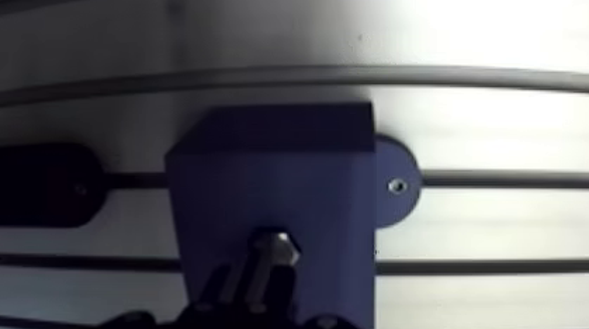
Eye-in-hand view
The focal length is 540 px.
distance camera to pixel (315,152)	0.183 metres
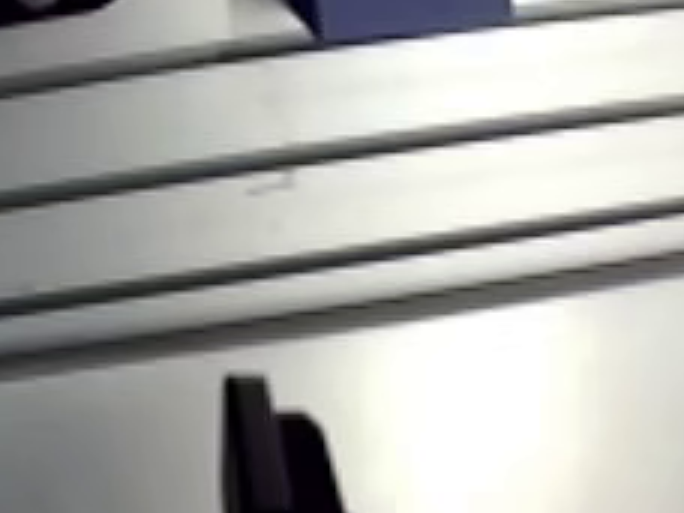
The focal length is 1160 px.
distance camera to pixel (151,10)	0.467 metres
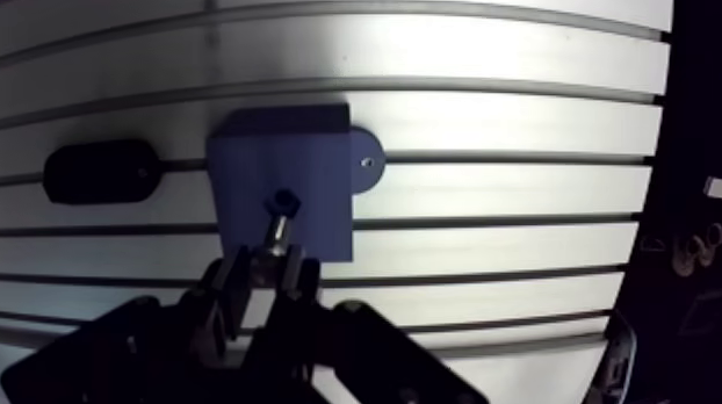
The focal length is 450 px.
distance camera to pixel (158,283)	0.338 metres
